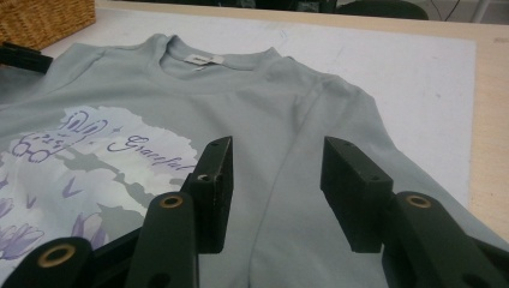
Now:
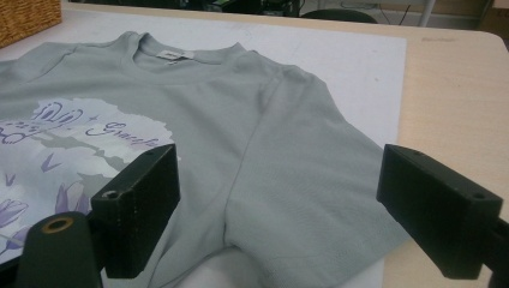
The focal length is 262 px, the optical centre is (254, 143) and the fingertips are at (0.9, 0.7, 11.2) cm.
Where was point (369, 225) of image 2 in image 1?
out of view
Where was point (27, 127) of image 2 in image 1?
[51, 142]
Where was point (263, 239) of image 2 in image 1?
out of view
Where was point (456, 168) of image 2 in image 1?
out of view
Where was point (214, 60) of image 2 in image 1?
[245, 66]
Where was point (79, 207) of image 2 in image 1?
[94, 241]
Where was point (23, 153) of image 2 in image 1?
[46, 174]
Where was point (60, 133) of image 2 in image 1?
[83, 149]
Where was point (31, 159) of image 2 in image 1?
[53, 182]
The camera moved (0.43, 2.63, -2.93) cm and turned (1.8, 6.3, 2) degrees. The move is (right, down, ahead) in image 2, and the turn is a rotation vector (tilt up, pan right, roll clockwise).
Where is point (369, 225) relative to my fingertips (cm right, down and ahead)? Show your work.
Match in image 1: out of view, so can't triangulate
Depth ≈ 15.9 cm
Right of the camera = (x - centre x) × depth / focal length = (369 - 254) × 15.9 / 262 = 7.0 cm
Down from the camera = (y - centre y) × depth / focal length = (225 - 143) × 15.9 / 262 = 5.0 cm
From the fingertips = (right, down, depth) - fingertips = (7.0, 5.0, 15.9) - (0.9, 0.7, 11.2) = (6.1, 4.3, 4.7) cm
Between the fingers? no
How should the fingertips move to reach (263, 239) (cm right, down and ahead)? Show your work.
Match in image 1: out of view, so can't triangulate
Depth ≈ 15.8 cm
Right of the camera = (x - centre x) × depth / focal length = (263 - 254) × 15.8 / 262 = 0.5 cm
Down from the camera = (y - centre y) × depth / focal length = (239 - 143) × 15.8 / 262 = 5.8 cm
From the fingertips = (right, down, depth) - fingertips = (0.5, 5.8, 15.8) - (0.9, 0.7, 11.2) = (-0.4, 5.1, 4.6) cm
Between the fingers? no
